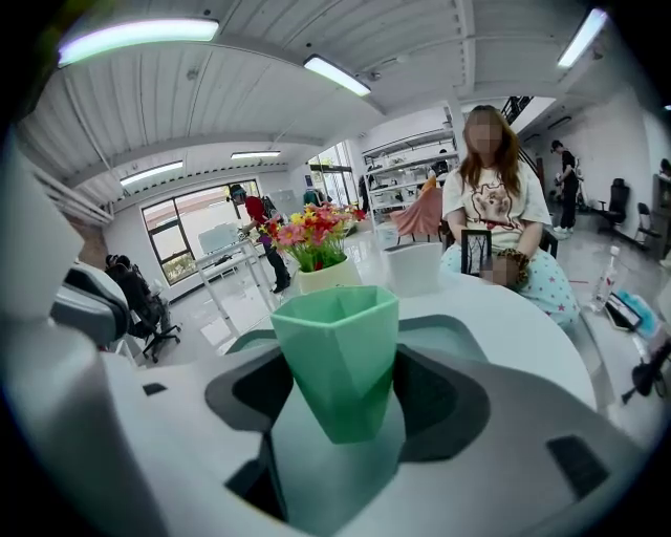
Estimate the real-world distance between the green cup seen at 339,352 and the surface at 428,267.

Approx. 0.24 m.

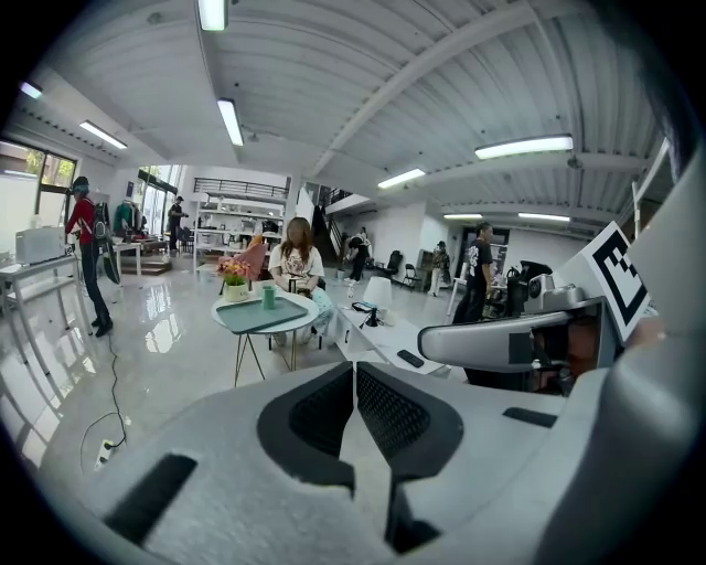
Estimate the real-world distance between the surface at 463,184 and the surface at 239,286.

Approx. 4.45 m.

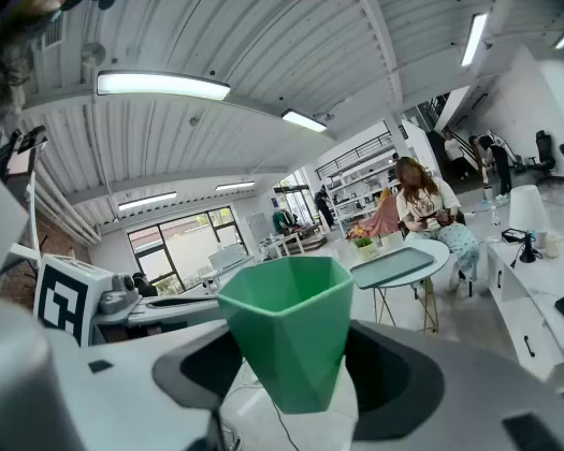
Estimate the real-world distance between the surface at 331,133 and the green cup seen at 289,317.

Approx. 4.69 m.

